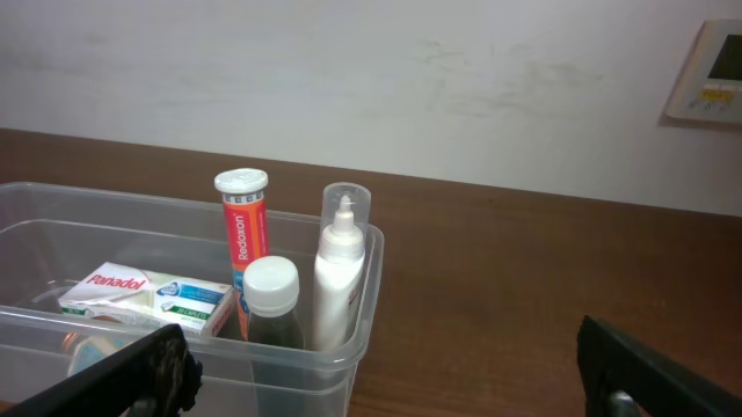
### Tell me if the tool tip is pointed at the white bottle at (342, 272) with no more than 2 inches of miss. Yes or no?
No

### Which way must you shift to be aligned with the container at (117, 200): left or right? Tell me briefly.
Should be left.

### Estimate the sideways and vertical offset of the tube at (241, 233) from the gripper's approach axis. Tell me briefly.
You'd move 3.4 inches to the left and 2.0 inches down.

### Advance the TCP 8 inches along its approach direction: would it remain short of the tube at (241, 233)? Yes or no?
No

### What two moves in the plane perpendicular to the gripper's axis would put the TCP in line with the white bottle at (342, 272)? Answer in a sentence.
Move the gripper 0.7 inches to the left and 2.6 inches down.

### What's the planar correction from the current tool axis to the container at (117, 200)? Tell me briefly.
Shift 8.2 inches to the left and 2.0 inches down.

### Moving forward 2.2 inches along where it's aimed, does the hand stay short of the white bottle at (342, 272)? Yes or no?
Yes

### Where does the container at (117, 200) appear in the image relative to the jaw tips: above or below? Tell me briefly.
The container at (117, 200) appears above the jaw tips in the image.

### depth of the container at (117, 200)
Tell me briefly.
Somewhere near 12.1 inches.

